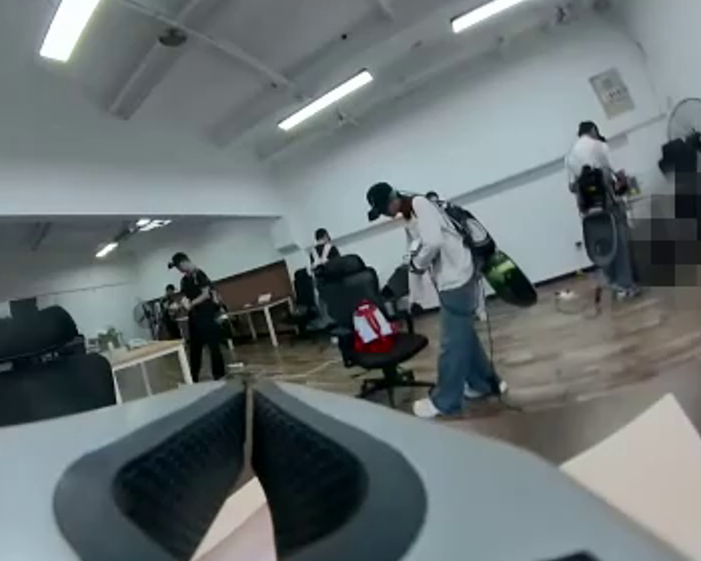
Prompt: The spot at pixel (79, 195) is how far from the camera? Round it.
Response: 7ft

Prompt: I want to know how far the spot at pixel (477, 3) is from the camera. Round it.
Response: 8ft

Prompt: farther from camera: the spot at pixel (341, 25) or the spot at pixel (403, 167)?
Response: the spot at pixel (403, 167)

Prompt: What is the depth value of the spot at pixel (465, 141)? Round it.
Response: 13ft

